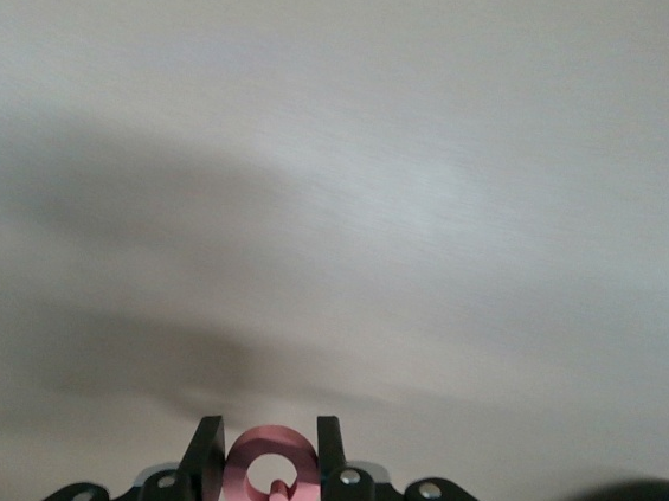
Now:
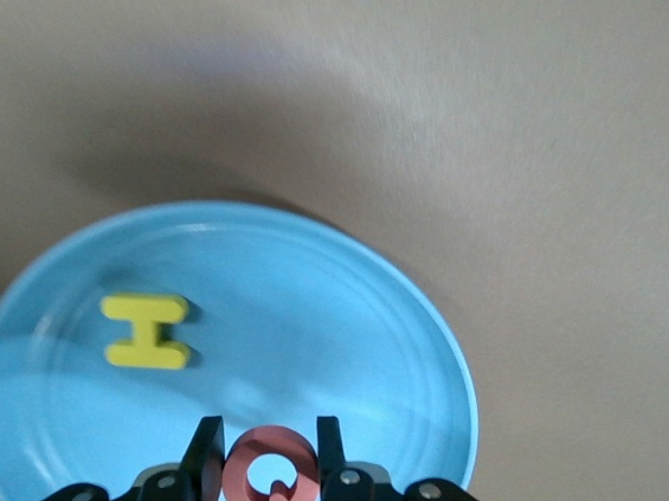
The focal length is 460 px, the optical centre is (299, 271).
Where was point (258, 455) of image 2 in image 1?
moved
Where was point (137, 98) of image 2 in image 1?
[558, 443]
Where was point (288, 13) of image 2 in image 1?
[652, 371]
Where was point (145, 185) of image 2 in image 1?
[563, 494]
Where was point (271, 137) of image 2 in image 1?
[646, 444]
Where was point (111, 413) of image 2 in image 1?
out of view
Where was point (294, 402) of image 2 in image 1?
out of view
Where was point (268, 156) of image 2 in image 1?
[644, 456]
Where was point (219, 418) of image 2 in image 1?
on the gripper
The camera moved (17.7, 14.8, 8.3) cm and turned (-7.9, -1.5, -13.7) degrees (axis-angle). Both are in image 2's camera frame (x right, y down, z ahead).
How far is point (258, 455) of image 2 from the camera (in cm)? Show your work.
Same point in image 1: it moved, so can't triangulate
Depth by eye ≈ 14.2 cm
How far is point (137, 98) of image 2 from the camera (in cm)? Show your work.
Same point in image 1: (558, 443)
Lens distortion: small
Corrected for the turn = (558, 443) rotated by (7.9, 1.5, 13.7) degrees = (521, 431)
Shift in x = 521 − 137 = 384 px
Pixels from centre = 521 − 299 = 222 px
Depth = (focal length × move right − pixels from centre × move ahead) ÷ shift = (460 × 17.7 − 222 × 8.3) ÷ 384 = (8142 − 1842.6) ÷ 384 = 6299.4 ÷ 384 = 16.4 cm
